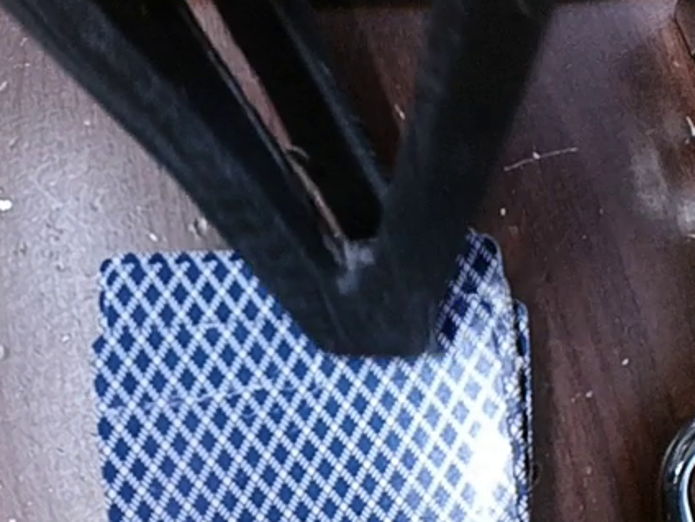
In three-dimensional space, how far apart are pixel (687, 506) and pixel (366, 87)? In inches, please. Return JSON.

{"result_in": 4.2}

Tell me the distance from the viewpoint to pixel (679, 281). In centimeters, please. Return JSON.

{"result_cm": 10.6}

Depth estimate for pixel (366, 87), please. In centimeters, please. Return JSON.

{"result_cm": 11.4}

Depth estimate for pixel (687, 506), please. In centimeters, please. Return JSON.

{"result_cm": 8.6}

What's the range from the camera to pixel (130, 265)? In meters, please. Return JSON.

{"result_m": 0.079}

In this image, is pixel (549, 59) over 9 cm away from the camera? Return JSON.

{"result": true}

